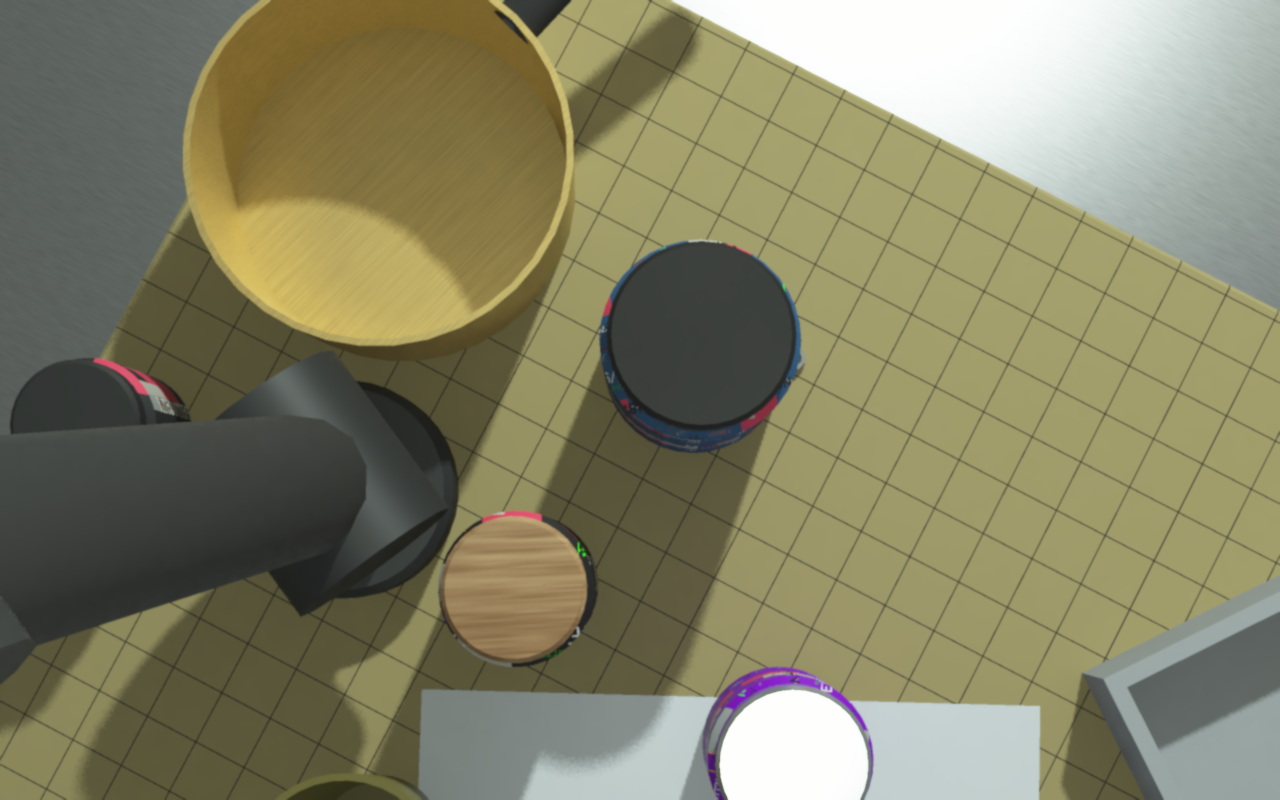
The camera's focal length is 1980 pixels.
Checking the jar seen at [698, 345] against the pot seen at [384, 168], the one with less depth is the jar.
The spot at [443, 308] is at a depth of 948 mm.
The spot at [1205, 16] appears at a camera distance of 1829 mm.
